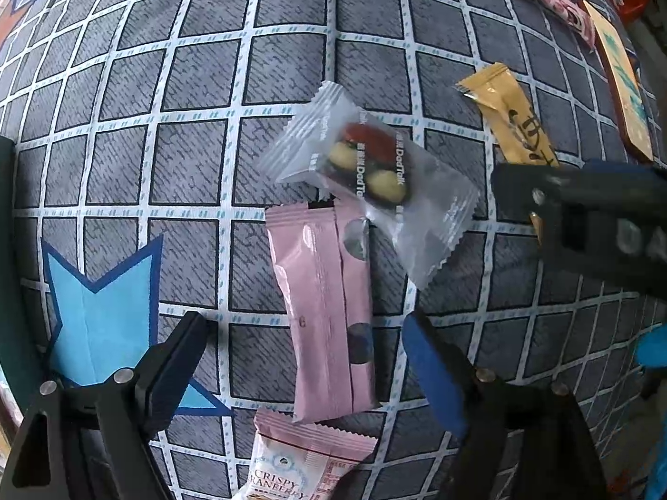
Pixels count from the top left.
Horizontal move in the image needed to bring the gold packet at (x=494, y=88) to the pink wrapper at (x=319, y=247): left.
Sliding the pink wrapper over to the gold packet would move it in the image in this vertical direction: up.
